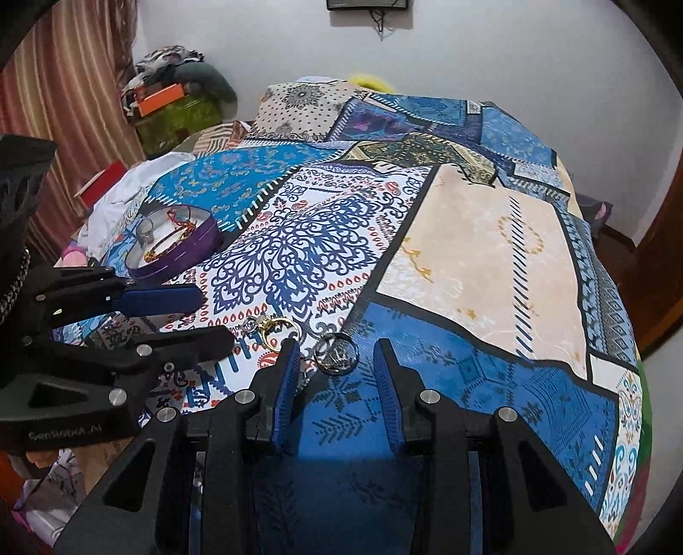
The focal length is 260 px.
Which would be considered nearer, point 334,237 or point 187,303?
point 187,303

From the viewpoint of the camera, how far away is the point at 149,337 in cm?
9.5

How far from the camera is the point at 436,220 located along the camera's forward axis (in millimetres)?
193

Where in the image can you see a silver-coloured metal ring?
(335, 352)

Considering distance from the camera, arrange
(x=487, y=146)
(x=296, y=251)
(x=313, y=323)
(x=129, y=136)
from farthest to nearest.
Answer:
1. (x=129, y=136)
2. (x=487, y=146)
3. (x=296, y=251)
4. (x=313, y=323)

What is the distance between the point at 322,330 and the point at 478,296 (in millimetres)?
102

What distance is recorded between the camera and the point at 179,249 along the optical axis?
201mm

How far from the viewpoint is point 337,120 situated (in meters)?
0.53

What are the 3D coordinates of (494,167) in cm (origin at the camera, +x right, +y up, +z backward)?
(27.4, 19.7, -35.7)

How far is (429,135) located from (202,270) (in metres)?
0.43

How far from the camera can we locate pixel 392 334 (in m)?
0.13

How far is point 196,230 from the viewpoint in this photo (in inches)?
8.31

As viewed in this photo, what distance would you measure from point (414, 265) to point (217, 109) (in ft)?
6.22

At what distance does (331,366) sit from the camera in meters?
0.12

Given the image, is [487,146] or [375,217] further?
[487,146]

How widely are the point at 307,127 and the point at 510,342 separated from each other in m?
0.56

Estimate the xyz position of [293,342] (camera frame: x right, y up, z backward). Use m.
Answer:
(-0.017, -0.026, -0.114)

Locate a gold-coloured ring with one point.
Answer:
[278, 327]

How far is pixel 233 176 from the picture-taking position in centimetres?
31.7
